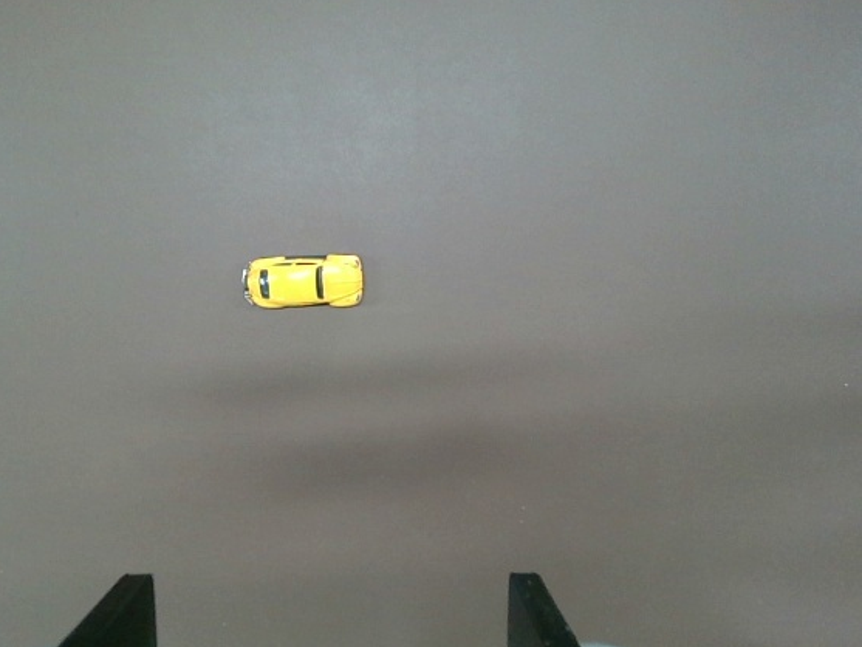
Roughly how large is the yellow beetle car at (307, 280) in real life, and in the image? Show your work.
Physical size ≈ 10.9 cm
Opposite edges: (243, 282), (362, 280)
Size in the image = √((362 - 243)² + (282 - 280)²) = 119 px
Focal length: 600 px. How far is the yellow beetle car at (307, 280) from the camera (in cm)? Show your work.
Depth = focal length × physical size / size in the image = 600 × 10.9 / 119 = 55.0 cm
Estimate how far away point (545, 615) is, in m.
0.12
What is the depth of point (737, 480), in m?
0.61
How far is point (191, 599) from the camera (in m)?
0.64
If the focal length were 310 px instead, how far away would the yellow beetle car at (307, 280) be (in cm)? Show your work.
Depth = focal length × physical size / size in the image = 310 × 10.9 / 119 = 28.4 cm
